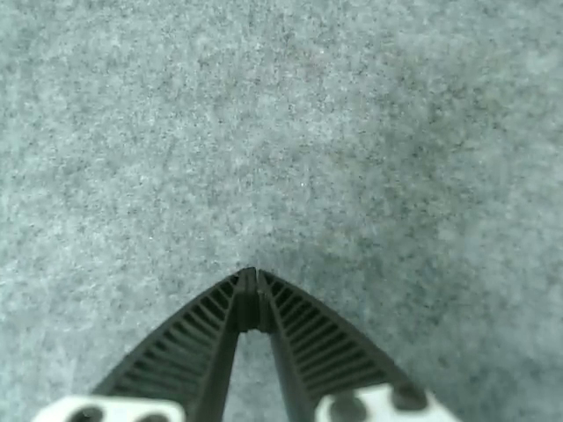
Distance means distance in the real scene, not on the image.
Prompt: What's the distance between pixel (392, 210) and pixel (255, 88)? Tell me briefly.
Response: I'd say 6.7 cm.

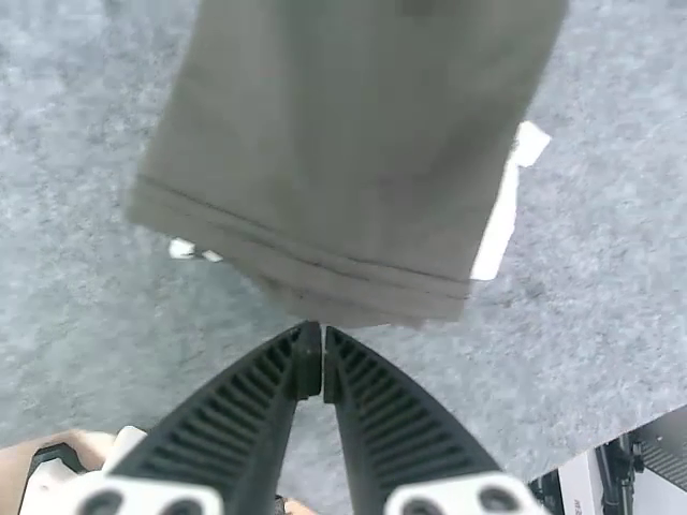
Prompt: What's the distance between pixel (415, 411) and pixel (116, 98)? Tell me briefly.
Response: I'd say 21.5 cm.

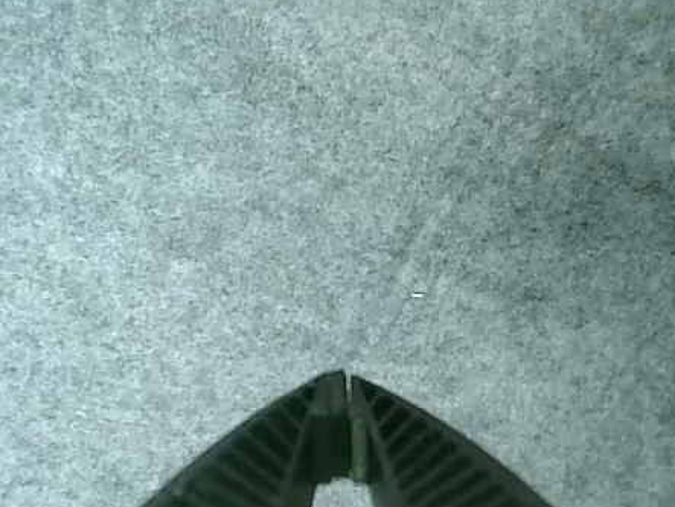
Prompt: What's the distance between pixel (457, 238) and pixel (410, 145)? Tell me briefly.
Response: I'd say 2.9 cm.

